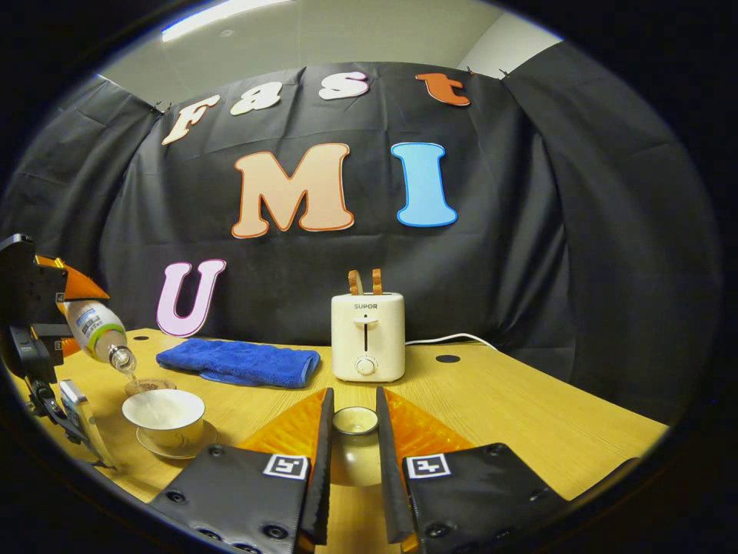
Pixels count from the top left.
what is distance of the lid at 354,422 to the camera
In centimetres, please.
11.3 centimetres
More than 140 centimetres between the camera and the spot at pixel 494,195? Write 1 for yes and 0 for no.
0
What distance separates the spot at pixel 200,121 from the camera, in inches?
28.6 inches
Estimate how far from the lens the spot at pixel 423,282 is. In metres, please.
0.685 metres
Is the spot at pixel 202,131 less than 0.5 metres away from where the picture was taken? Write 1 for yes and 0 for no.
0
